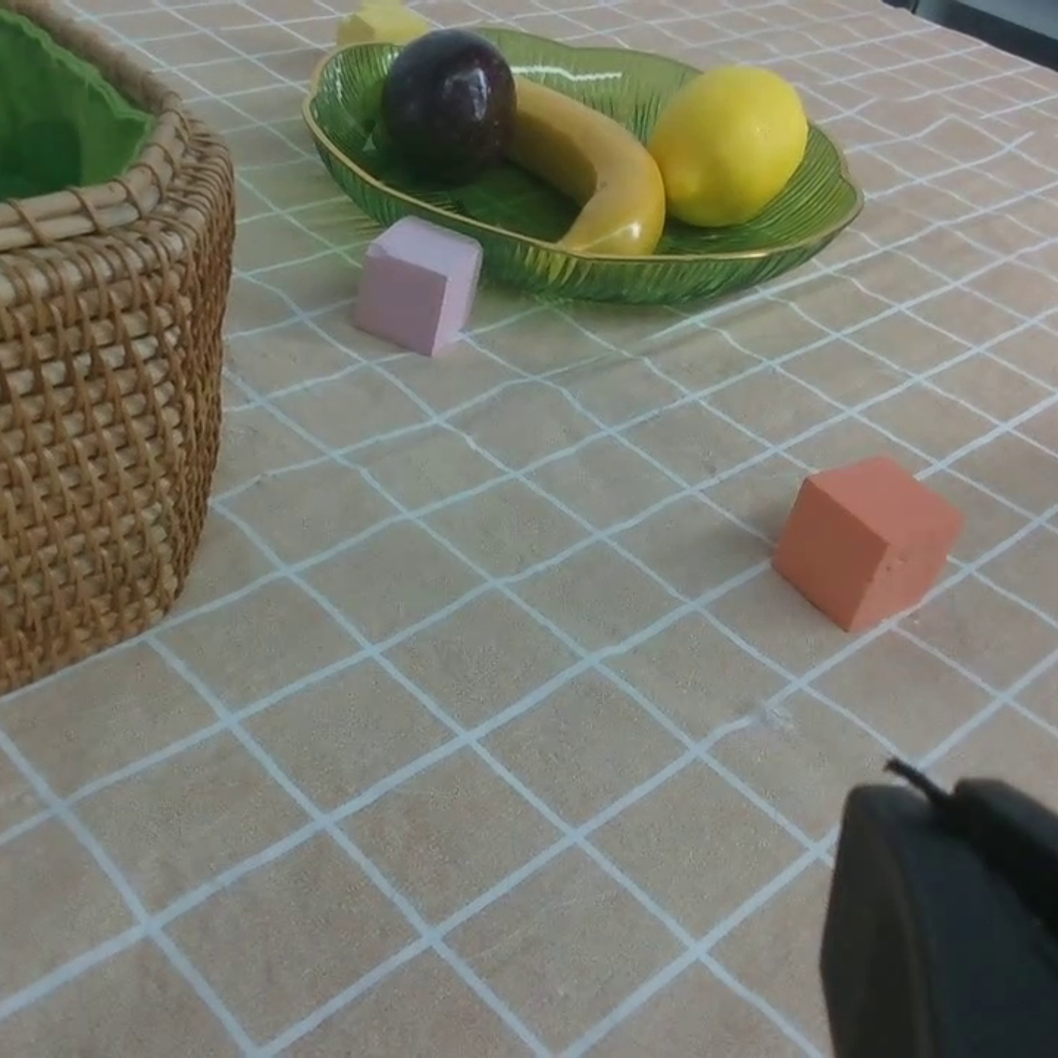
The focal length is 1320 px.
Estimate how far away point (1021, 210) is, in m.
0.748
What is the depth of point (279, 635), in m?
0.385
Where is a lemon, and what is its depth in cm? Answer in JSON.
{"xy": [729, 137], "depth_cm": 59.3}
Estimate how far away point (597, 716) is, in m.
0.378
